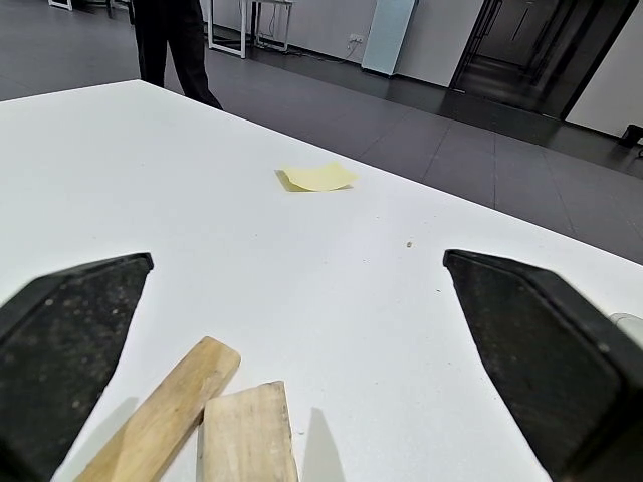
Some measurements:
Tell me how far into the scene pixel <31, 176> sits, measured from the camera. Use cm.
I'd say 26.0 cm.
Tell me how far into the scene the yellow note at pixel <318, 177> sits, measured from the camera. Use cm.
I'd say 35.1 cm.
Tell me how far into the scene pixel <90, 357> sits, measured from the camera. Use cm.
I'd say 6.9 cm.
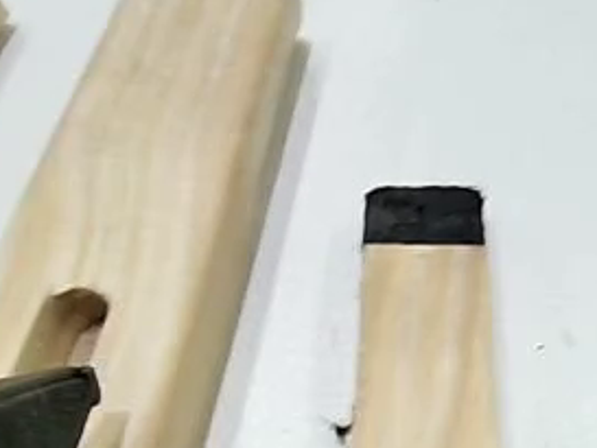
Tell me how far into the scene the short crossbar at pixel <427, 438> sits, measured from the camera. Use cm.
I'd say 10.1 cm.
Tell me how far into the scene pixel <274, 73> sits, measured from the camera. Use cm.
I'd say 15.8 cm.
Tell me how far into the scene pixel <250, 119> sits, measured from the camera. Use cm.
I'd say 14.6 cm.
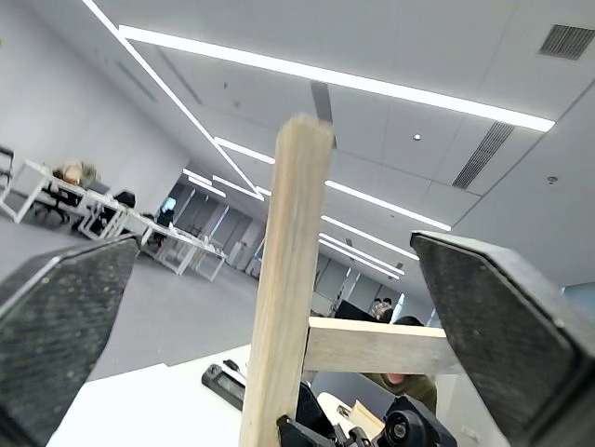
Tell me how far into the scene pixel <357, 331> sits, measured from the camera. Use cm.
I'd say 19.4 cm.
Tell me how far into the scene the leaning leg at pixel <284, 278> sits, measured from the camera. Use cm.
I'd say 14.0 cm.
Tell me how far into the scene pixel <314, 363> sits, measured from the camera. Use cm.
I'd say 19.6 cm.
